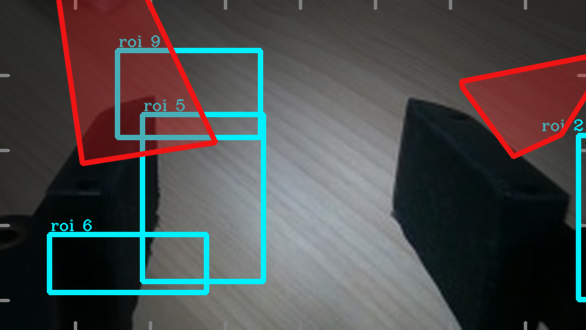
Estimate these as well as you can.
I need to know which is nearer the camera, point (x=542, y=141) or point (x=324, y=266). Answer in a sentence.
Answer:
Depth-wise, of point (x=542, y=141) and point (x=324, y=266), the nearer is point (x=324, y=266).
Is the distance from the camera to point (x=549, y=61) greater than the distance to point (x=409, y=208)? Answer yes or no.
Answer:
Yes
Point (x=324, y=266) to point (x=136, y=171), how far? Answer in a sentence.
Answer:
The direct distance between point (x=324, y=266) and point (x=136, y=171) works out to 11.6 centimeters.
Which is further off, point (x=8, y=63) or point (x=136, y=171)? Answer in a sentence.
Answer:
Out of point (x=8, y=63) and point (x=136, y=171), the one further from the camera is point (x=8, y=63).
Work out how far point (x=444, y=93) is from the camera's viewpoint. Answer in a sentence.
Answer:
From the look of it, point (x=444, y=93) is 22.9 centimeters from the camera.
